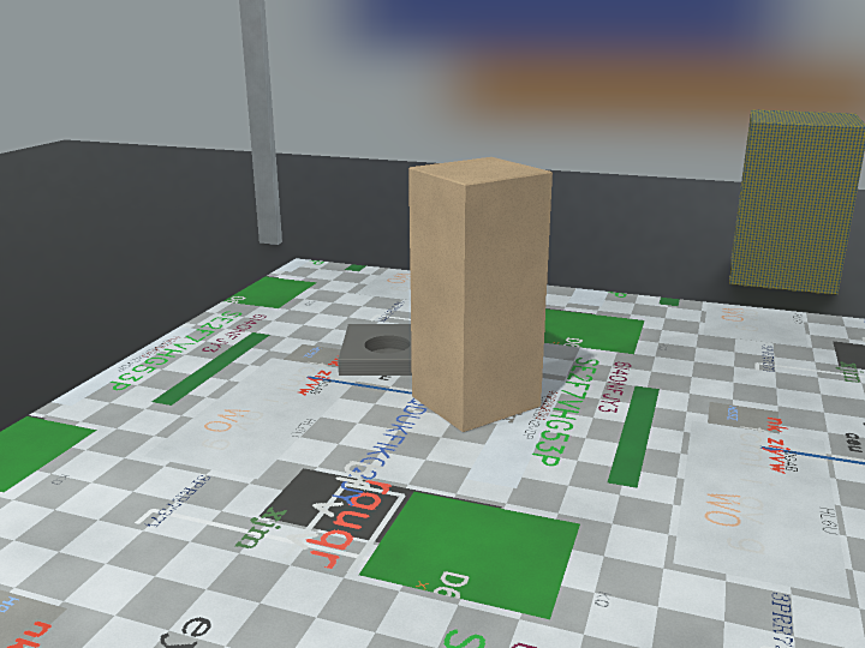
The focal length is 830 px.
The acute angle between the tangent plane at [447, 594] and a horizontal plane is 0 degrees.
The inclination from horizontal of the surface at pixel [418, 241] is 90 degrees.
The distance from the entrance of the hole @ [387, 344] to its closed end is 11 mm.
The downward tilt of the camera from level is 22 degrees.
